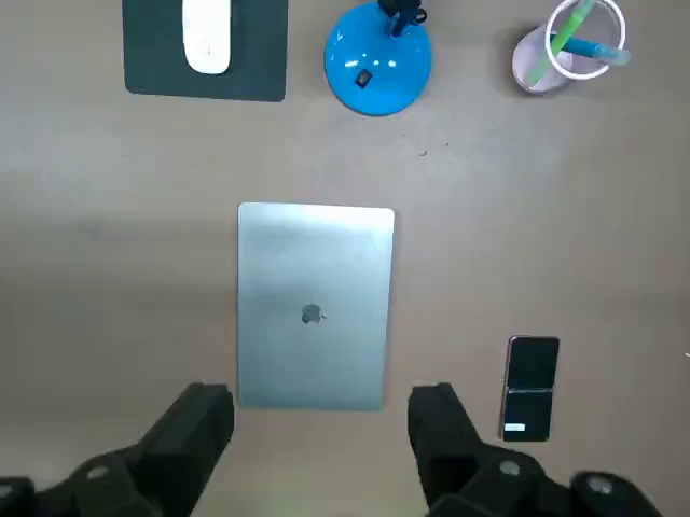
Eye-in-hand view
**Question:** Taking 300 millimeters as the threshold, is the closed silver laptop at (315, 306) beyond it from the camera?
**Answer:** Yes

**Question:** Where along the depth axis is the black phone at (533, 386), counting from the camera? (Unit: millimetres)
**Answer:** 625 millimeters

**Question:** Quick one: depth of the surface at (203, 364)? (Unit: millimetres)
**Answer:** 608 millimeters

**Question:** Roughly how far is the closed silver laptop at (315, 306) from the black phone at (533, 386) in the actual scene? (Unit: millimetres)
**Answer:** 350 millimeters

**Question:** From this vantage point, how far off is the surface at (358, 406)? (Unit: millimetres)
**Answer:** 625 millimeters

